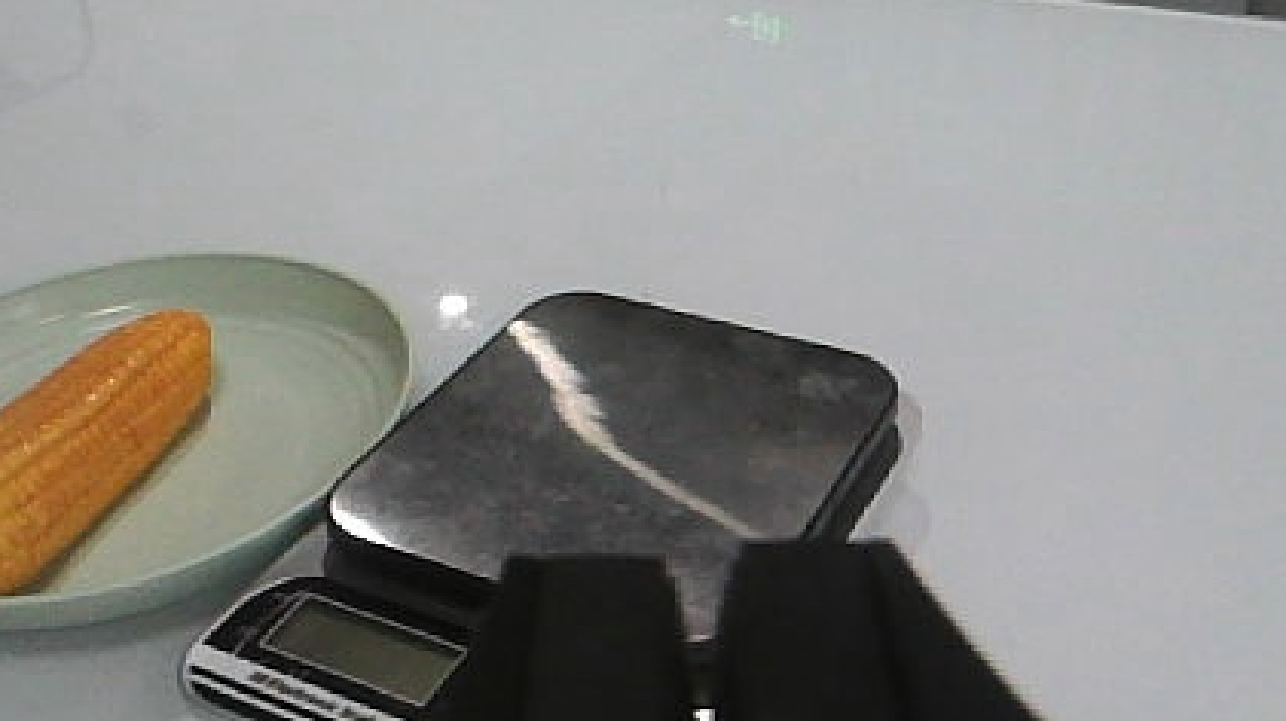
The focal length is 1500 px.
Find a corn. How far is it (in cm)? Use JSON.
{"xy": [25, 484], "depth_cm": 44.6}
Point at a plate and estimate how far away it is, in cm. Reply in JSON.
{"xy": [313, 352], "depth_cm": 56.1}
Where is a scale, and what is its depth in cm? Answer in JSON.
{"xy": [630, 429], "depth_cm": 45.9}
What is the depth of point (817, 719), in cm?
9.3
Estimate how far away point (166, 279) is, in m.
0.59
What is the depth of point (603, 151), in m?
0.72
